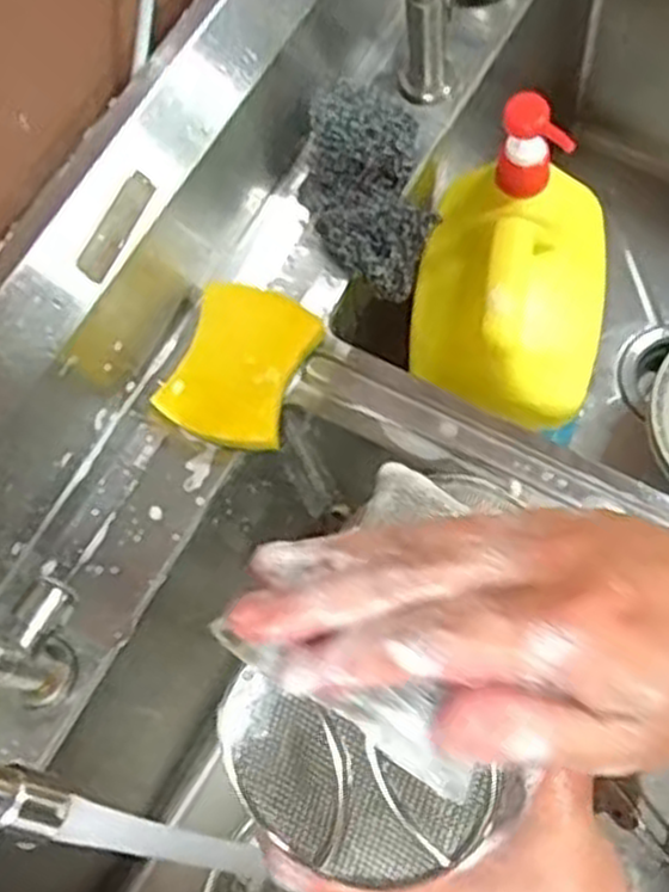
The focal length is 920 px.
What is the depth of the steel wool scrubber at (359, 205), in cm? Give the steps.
Edges: (379, 90), (353, 279)
Actual size ≈ 13.0 cm
Size in pixels = √((379 − 353)² + (279 − 90)²) = 191 px
Depth = focal length × actual size / size in pixels = 920 × 13.0 / 191 = 62.6 cm
